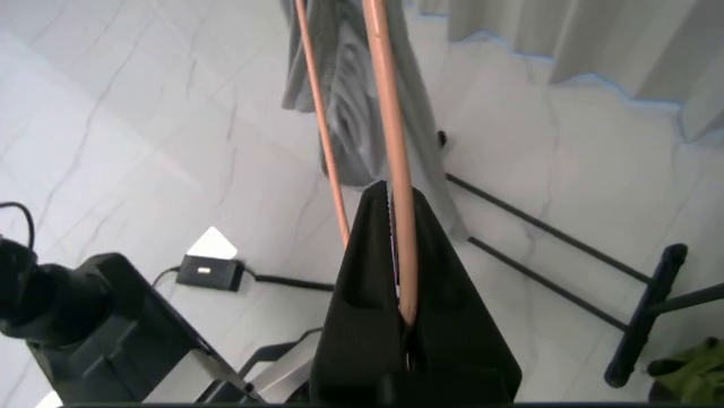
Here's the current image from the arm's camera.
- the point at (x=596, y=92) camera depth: 1211 millimeters.
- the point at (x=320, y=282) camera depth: 1152 millimeters.
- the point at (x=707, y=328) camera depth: 885 millimeters.
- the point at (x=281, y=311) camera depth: 1138 millimeters.
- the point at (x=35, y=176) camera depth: 1614 millimeters.
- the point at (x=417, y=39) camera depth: 1473 millimeters.
